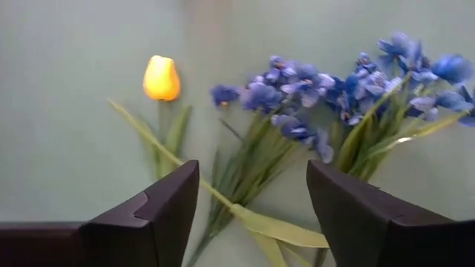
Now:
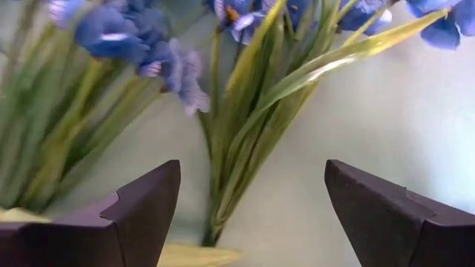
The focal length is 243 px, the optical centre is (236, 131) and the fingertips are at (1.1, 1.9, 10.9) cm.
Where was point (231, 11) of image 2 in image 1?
[347, 115]
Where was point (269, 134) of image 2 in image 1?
[365, 173]
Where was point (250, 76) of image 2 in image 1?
[353, 144]
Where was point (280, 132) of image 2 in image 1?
[371, 173]
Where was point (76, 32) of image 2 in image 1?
[281, 128]
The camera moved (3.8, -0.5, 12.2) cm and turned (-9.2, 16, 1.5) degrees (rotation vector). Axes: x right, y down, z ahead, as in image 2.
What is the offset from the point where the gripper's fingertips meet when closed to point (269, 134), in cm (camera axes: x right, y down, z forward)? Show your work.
Same point in image 1: (365, 173)
Lens distortion: small, but the parallax is too slight for a reliable depth
Estimated depth ≈ 12.9 cm
Right of the camera = (x - centre x) * depth / focal length = (269 - 236) * 12.9 / 243 = 1.8 cm
Down from the camera = (y - centre y) * depth / focal length = (134 - 131) * 12.9 / 243 = 0.2 cm
Offset = (right, down, depth) - fingertips = (1.8, 0.2, 12.9) - (1.1, 1.9, 10.9) = (0.7, -1.7, 2.0) cm
Is that point where the fingertips would close? no
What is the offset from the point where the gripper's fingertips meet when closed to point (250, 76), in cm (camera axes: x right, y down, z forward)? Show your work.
Same point in image 1: (353, 144)
Lens distortion: small, but the parallax is too slight for a reliable depth
Estimated depth ≈ 11.4 cm
Right of the camera = (x - centre x) * depth / focal length = (250 - 236) * 11.4 / 243 = 0.7 cm
Down from the camera = (y - centre y) * depth / focal length = (76 - 131) * 11.4 / 243 = -2.6 cm
Offset = (right, down, depth) - fingertips = (0.7, -2.6, 11.4) - (1.1, 1.9, 10.9) = (-0.4, -4.5, 0.5) cm
Is that point where the fingertips would close? no
